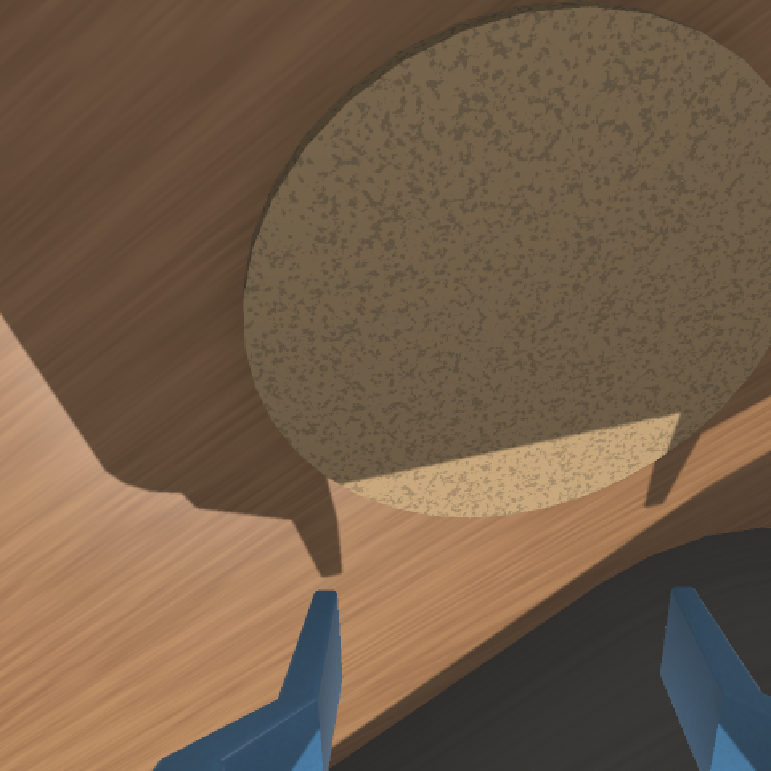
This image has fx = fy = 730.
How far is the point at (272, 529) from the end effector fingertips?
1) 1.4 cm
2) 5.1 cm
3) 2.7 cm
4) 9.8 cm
2) 5.1 cm
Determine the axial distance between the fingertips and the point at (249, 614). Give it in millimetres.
16 mm
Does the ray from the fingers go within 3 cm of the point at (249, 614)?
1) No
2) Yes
1) No
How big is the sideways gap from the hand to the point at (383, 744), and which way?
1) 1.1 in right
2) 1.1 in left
2) 1.1 in left
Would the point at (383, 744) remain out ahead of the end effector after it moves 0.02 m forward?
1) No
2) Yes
2) Yes
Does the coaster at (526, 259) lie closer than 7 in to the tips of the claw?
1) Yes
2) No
1) Yes
